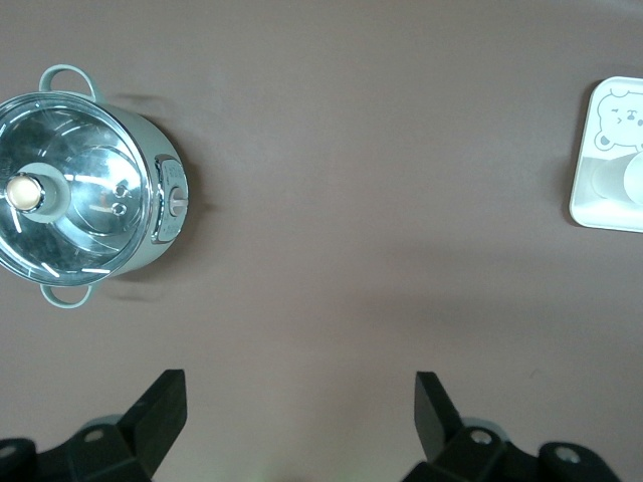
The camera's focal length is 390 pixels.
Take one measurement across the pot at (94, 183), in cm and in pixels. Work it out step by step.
Physical size ≈ 25.8 cm
Edge pixels: (11, 270), (133, 113)
Size in pixels = sqrt((133 - 11)^2 + (270 - 113)^2) = 199 px
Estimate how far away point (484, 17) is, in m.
0.566
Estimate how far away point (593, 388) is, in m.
0.643
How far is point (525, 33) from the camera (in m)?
0.568
